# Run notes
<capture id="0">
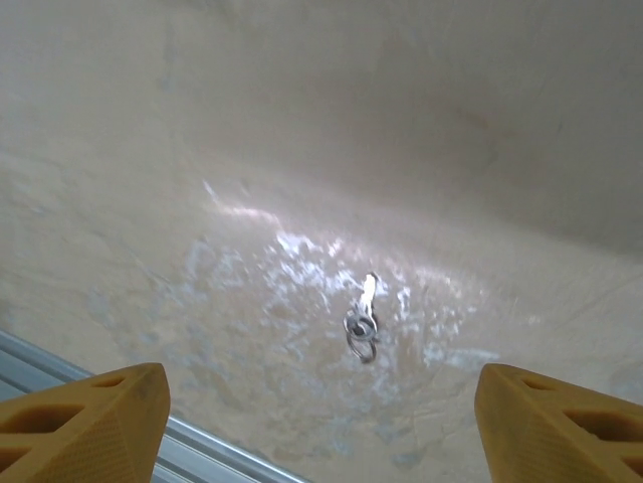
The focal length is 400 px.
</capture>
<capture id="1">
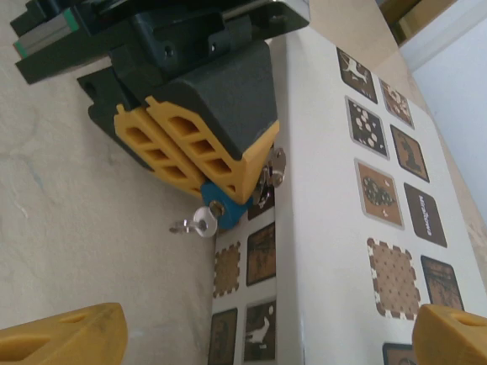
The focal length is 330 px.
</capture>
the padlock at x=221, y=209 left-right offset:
Left 0.9 inches.
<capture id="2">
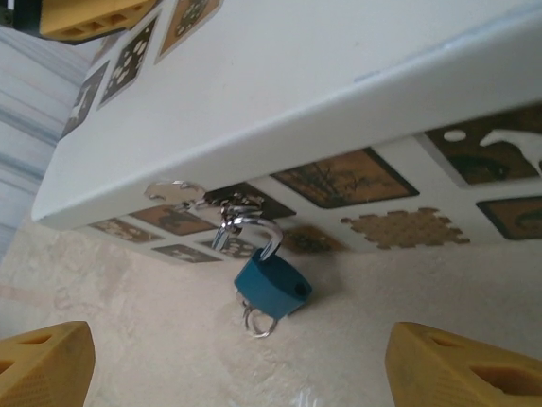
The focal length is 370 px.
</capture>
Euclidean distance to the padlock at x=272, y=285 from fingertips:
1.5 inches.
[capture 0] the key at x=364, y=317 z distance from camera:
6.5 inches.
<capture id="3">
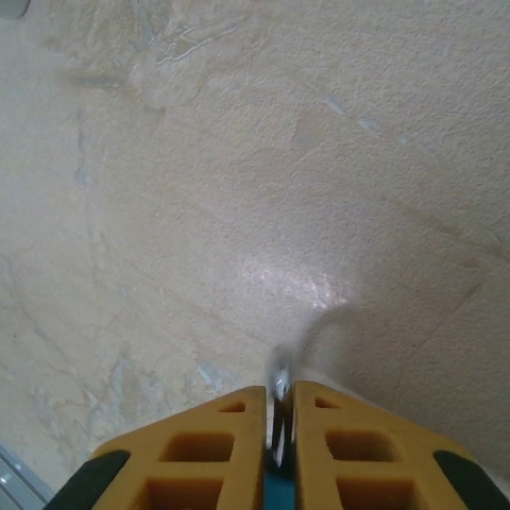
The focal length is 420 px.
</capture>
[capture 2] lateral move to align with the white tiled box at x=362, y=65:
Right 0.7 inches.
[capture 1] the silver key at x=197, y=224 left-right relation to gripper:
Left.
